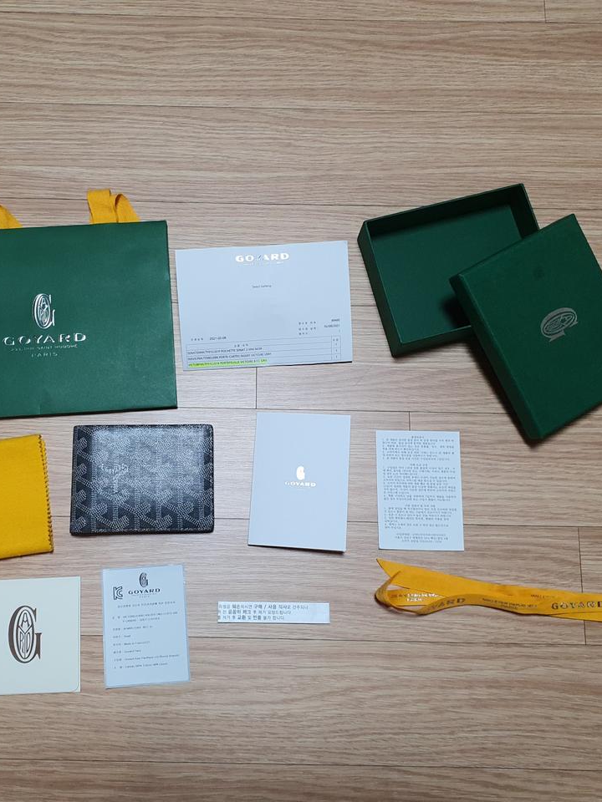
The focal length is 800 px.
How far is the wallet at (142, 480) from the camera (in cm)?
67.0
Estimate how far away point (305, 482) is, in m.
0.674
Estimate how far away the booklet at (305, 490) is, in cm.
67.6
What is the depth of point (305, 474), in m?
0.674
